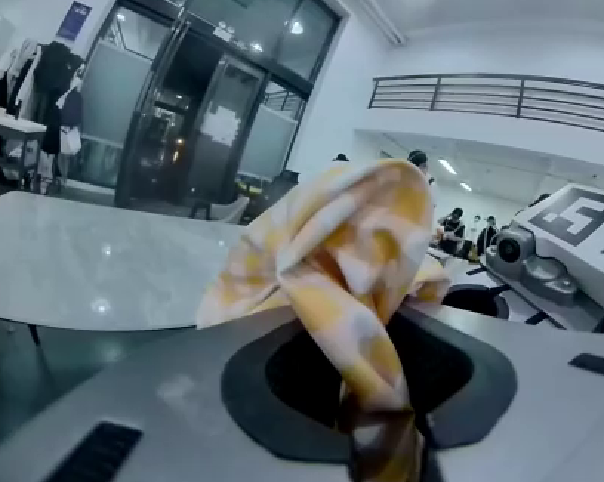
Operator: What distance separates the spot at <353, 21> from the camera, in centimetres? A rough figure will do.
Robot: 293
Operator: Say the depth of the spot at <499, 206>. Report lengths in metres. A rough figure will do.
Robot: 4.56
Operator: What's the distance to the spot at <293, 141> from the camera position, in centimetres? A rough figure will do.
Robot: 388
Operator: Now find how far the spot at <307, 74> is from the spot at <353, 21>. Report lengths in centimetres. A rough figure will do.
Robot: 148
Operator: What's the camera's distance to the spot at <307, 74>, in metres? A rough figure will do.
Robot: 3.46
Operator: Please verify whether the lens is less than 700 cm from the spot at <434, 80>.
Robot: yep
